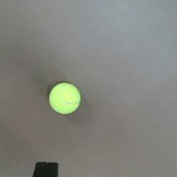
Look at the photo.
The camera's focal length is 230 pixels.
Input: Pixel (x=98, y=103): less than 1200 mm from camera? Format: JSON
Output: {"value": true}
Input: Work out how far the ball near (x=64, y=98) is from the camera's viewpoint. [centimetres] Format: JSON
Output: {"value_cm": 48.7}
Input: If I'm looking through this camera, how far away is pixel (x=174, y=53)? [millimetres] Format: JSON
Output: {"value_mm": 510}
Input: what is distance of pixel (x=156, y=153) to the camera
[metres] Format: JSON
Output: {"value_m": 0.568}
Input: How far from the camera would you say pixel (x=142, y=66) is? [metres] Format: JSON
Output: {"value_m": 0.515}
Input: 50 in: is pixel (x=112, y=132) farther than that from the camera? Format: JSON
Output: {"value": false}
